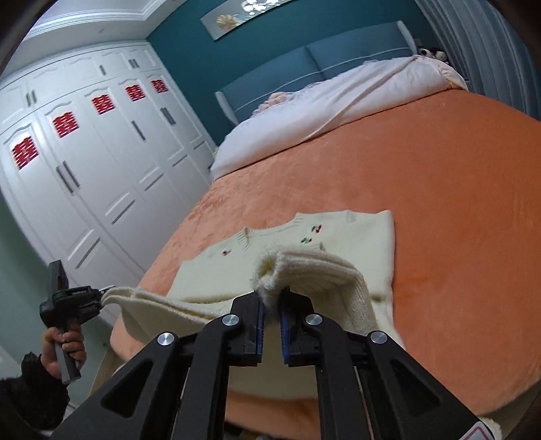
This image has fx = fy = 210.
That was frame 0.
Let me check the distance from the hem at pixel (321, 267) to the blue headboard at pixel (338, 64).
1.845 m
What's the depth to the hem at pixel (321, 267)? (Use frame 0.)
0.103 m
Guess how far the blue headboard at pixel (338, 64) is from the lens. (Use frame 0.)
1.257 m
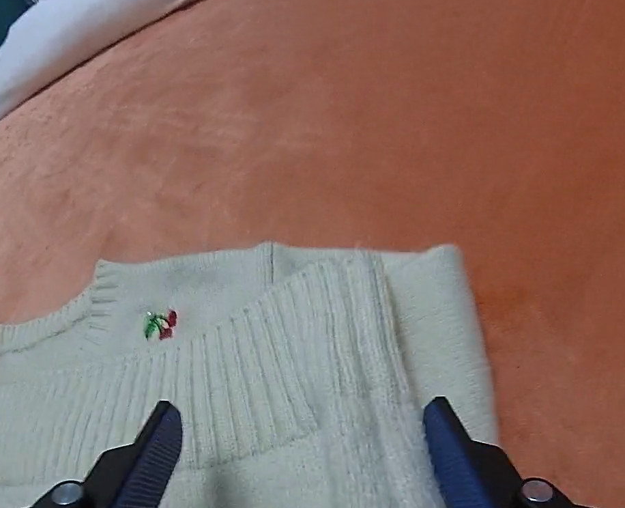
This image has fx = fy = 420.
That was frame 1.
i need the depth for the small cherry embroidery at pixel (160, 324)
0.191 m
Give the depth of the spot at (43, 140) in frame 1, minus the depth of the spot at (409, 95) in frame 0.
-0.234 m
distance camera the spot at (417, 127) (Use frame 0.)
0.540 m
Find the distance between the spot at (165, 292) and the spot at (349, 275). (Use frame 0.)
0.554 m
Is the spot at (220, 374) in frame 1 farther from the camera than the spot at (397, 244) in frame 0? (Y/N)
N
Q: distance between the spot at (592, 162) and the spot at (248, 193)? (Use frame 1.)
0.204 m
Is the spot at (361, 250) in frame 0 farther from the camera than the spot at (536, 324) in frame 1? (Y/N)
Y
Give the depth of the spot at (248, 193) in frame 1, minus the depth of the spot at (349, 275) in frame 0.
0.151 m
